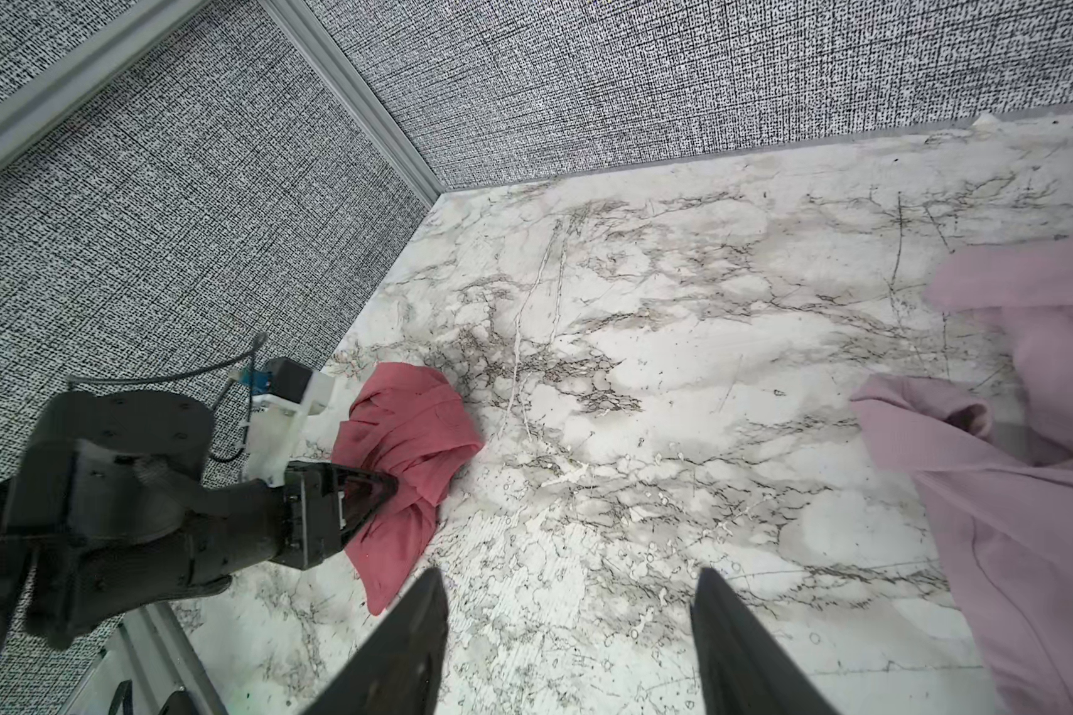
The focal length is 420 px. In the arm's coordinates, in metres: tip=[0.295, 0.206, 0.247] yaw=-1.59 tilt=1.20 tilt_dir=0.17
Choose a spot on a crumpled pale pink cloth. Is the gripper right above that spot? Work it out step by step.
Crumpled pale pink cloth: at (1062, 447)
Where the gripper would land: (735, 672)
Offset right in the image ≈ 0.197 m
Offset up in the image ≈ 0.083 m
Image right, in the arm's axes = (cos(yaw), sin(yaw)) = (cos(-1.59), sin(-1.59)) = (-0.019, -1.000)
Image up, in the arm's axes = (-sin(yaw), cos(yaw)) = (1.000, -0.019)
Move = offset right × image right + offset up × image up = 0.197 × (-0.019, -1.000) + 0.083 × (1.000, -0.019) = (0.079, -0.199) m
Goal = tip + move = (0.295, 0.206) + (0.079, -0.199) = (0.374, 0.007) m
Distance to move = √(0.079² + (-0.199)²) = 0.214 m
Lined up (within 0.02 m)? 0.214 ≥ 0.02, so no
